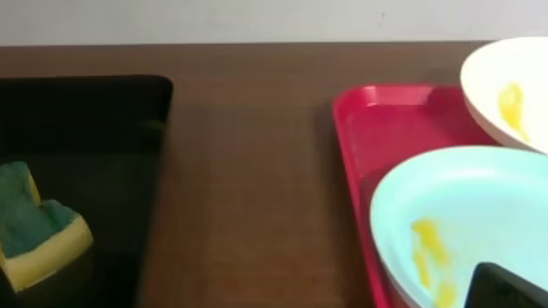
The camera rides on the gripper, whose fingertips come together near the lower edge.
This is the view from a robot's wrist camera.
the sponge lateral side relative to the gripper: left
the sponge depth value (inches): 12.7
